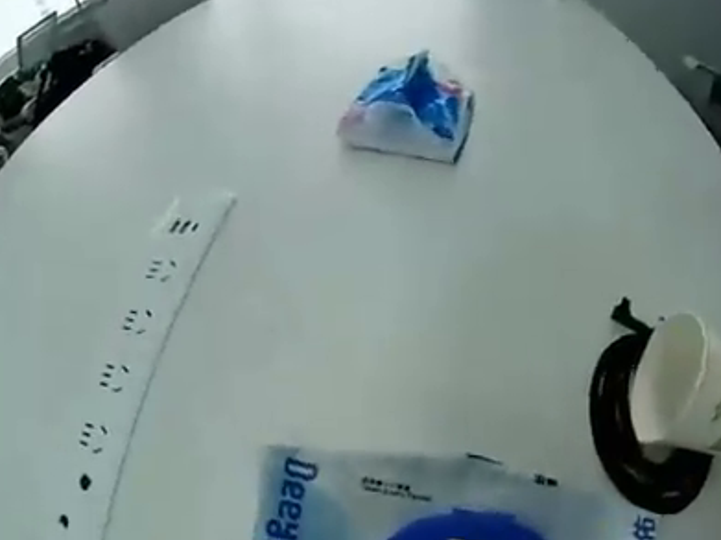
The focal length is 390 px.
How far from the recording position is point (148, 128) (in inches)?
17.24

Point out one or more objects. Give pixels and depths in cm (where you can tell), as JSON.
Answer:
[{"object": "black coiled cable", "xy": [635, 467]}, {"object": "printed paper cup", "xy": [703, 389], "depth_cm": 12.3}, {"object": "white table", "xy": [358, 264], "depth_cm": 26.5}, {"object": "white power strip", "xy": [137, 356], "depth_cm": 23.9}, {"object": "small blue tissue pack", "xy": [408, 107], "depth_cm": 30.2}]

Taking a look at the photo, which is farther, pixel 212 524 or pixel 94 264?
pixel 94 264

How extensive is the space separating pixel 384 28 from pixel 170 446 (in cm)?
64.1

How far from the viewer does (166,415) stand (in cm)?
21.2

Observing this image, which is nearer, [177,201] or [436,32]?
[177,201]

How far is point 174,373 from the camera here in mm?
229

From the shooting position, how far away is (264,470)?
165mm

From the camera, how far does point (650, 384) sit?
0.164 meters

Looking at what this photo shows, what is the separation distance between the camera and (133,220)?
32.7 cm

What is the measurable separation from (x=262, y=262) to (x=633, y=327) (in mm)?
263

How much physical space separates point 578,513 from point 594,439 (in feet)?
0.149

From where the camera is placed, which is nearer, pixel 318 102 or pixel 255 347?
pixel 255 347

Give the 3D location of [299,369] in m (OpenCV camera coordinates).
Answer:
(-0.036, 0.058, 0.223)

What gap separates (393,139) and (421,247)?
112 mm

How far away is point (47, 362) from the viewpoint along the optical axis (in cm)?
24.7

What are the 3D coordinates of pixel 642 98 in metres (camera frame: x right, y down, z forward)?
(0.411, -0.294, 0.443)

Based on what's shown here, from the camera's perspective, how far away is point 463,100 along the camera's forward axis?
371 millimetres
